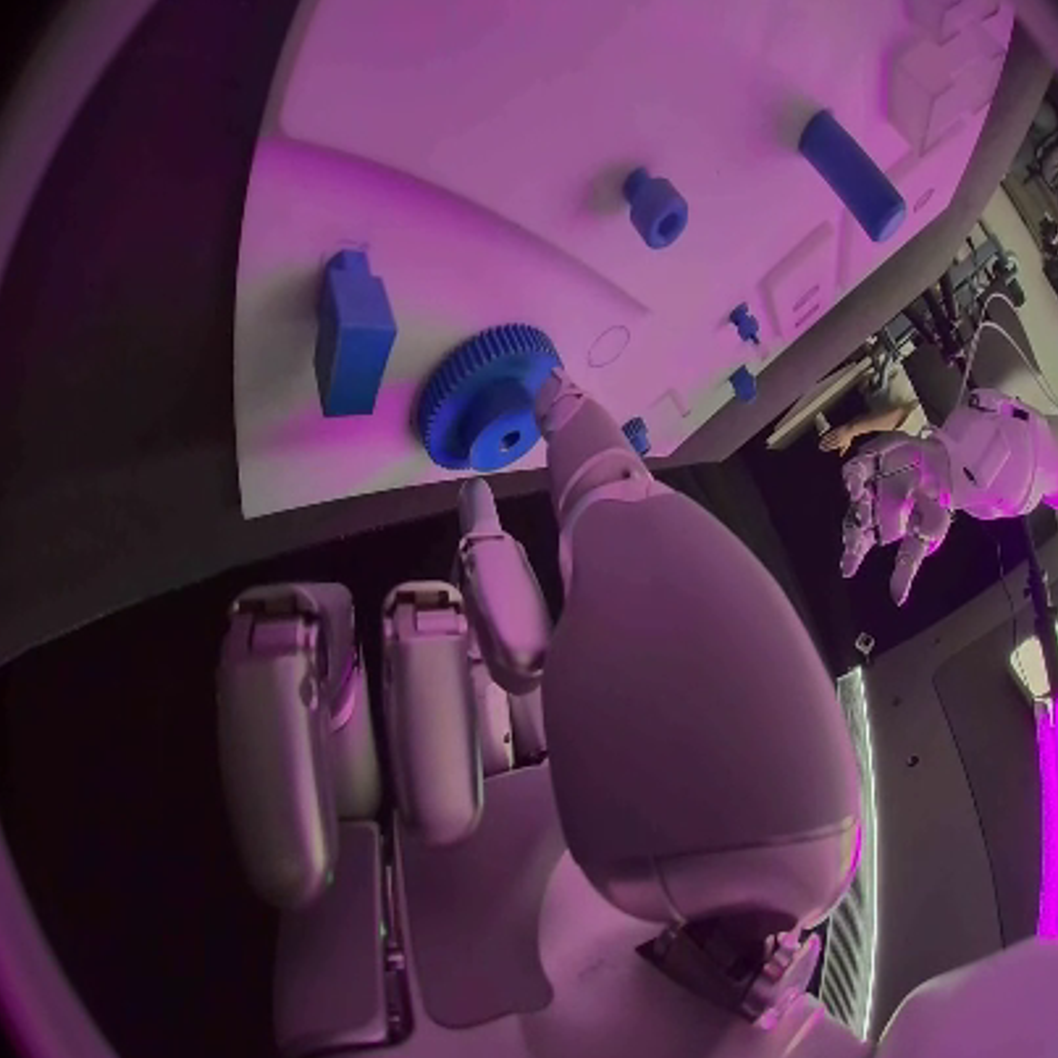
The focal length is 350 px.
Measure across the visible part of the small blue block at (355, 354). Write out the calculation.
True span: about 3.2 cm
Edges: (355, 250), (355, 416)
Span in pixels = 416 - 250 = 166 px
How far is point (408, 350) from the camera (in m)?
0.098
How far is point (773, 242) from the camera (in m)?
0.138
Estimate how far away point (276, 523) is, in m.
0.123
